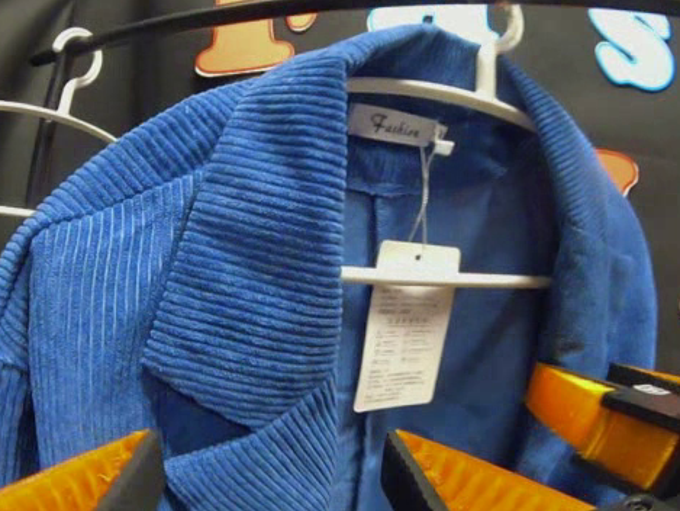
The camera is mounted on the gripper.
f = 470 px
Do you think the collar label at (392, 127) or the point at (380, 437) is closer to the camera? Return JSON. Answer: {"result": "collar label at (392, 127)"}
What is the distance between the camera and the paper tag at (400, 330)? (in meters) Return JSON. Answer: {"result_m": 0.216}
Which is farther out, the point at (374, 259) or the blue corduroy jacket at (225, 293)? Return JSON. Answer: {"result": "point at (374, 259)"}
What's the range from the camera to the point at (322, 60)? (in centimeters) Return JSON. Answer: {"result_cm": 13.9}
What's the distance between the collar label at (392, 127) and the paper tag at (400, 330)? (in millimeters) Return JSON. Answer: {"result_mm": 106}
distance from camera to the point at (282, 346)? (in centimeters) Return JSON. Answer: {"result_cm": 13.8}
